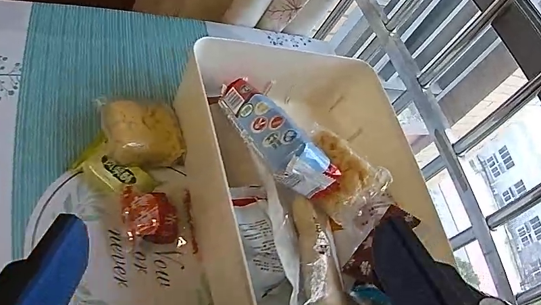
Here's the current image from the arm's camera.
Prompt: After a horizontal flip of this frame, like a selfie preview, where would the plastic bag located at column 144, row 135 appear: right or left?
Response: right

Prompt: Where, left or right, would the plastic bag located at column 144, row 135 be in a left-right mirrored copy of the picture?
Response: right

